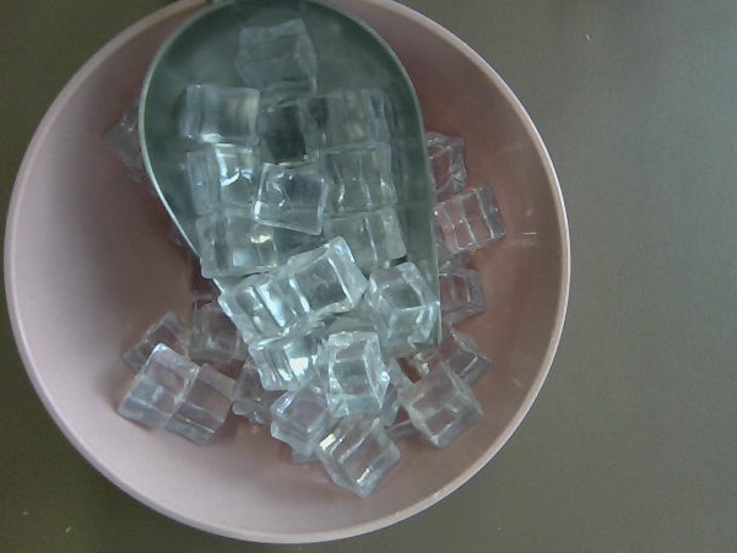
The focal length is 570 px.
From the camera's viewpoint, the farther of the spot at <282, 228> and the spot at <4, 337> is the spot at <4, 337>.
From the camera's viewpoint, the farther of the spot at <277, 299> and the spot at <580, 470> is the spot at <580, 470>.
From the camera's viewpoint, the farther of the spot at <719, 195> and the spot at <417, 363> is the spot at <719, 195>.
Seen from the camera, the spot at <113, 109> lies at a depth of 21.8 cm.
